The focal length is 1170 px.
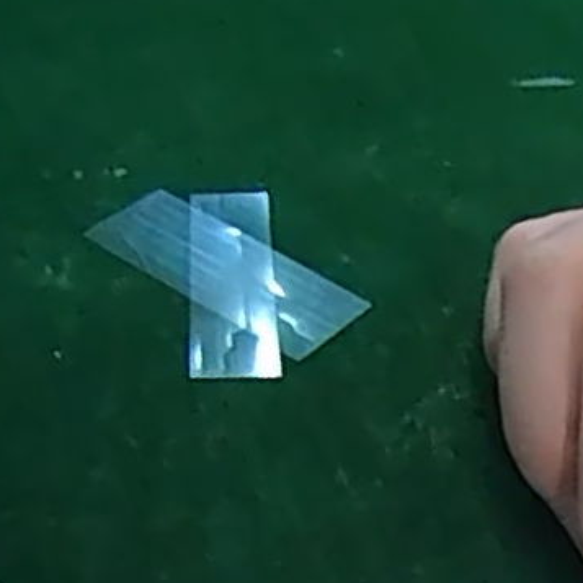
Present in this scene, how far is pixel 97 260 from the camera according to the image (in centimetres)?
22.6

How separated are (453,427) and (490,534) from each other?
0.077ft

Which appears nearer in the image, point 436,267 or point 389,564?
point 389,564

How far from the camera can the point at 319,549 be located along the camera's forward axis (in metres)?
0.174

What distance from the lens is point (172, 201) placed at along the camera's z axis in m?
0.240

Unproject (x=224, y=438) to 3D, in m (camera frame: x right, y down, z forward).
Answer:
(-0.011, 0.024, 0.192)

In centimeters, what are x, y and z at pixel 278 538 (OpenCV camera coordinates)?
(-0.2, 3.7, 17.5)

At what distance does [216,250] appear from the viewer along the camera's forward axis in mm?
229

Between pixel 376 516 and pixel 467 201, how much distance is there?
0.294 ft

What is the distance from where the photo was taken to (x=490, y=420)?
19.6 centimetres

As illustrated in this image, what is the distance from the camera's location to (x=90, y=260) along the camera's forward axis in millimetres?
227

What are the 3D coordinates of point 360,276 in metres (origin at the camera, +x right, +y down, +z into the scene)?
(0.013, -0.003, 0.227)

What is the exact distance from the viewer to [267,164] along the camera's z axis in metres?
0.256

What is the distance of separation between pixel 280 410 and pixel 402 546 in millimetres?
34

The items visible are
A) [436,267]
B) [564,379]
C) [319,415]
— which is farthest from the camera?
[436,267]

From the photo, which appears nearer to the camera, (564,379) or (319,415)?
(564,379)

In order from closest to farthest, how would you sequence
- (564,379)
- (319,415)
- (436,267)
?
(564,379) → (319,415) → (436,267)

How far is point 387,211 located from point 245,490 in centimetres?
8.3

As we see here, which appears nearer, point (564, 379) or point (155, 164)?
point (564, 379)

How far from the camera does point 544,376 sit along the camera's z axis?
169mm

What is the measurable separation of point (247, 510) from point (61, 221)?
0.083 metres

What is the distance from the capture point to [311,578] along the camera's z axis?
169 millimetres
